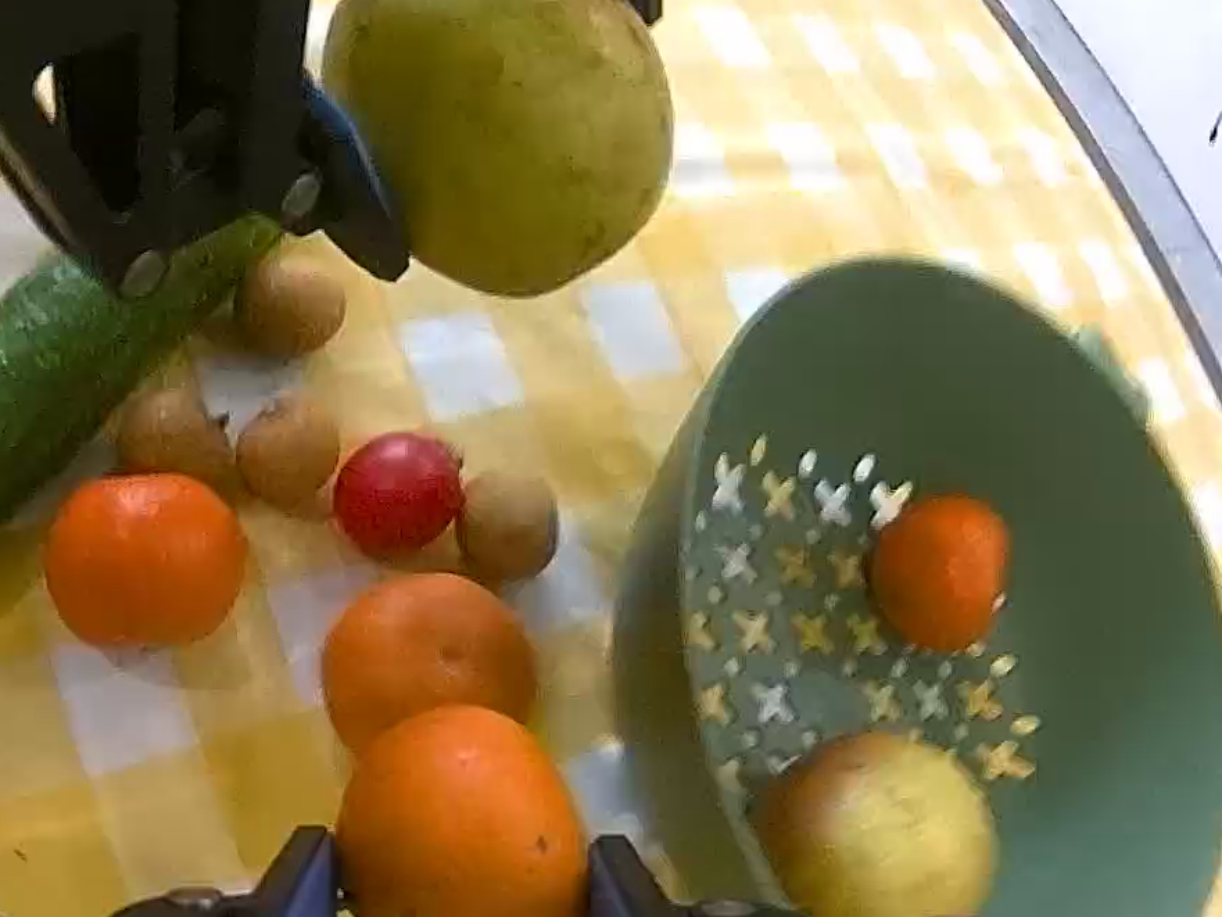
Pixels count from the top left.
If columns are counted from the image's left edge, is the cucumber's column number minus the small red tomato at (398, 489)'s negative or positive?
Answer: negative
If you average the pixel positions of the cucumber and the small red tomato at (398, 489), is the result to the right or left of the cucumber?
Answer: right
